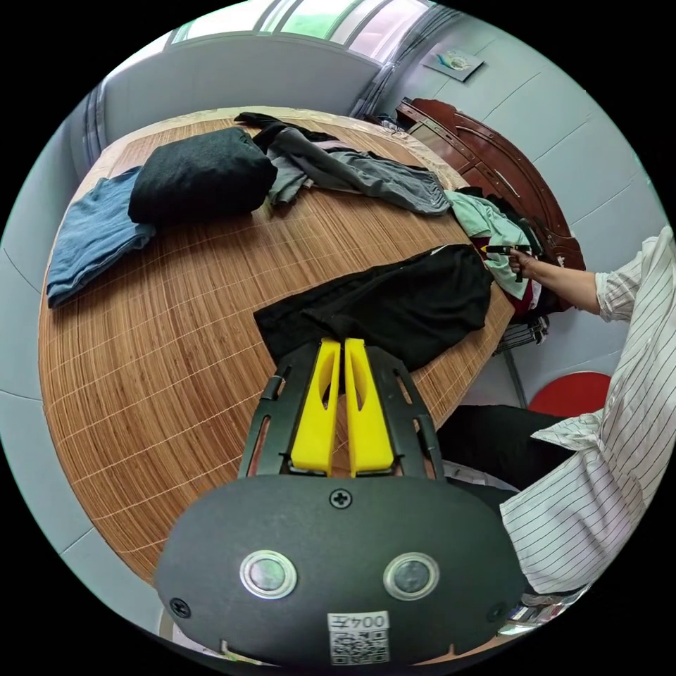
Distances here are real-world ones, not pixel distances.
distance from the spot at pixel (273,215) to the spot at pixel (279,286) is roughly 0.15 meters
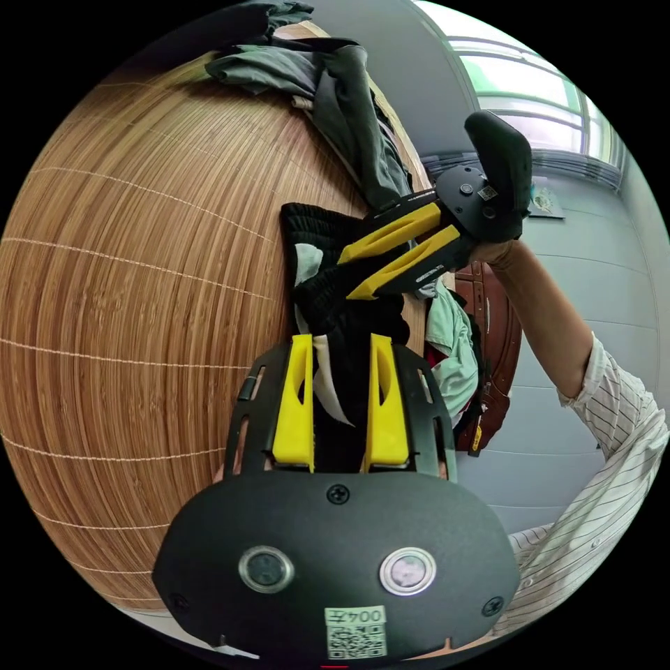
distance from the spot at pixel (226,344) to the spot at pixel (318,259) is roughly 0.10 meters
